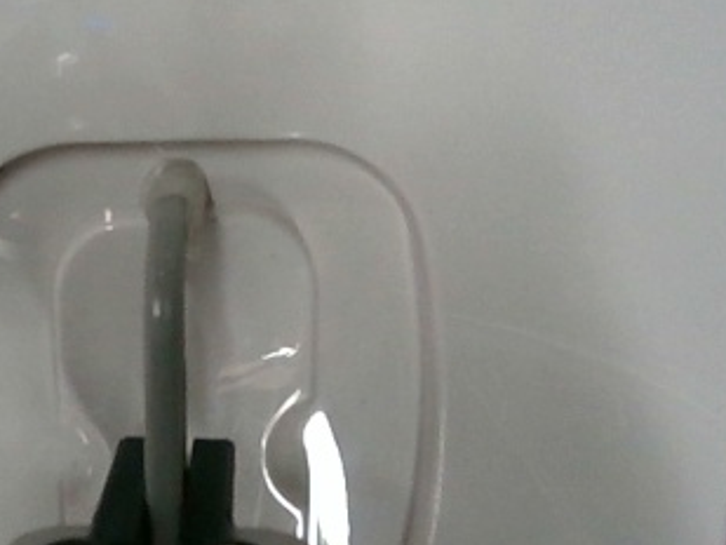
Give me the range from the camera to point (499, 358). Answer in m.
0.199 metres.
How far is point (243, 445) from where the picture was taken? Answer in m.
0.194 metres.
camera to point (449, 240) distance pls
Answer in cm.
18.9 centimetres.
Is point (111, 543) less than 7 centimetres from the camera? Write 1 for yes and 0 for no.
0
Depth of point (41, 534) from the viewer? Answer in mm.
128 millimetres.
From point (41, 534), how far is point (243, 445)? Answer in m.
0.069 metres.
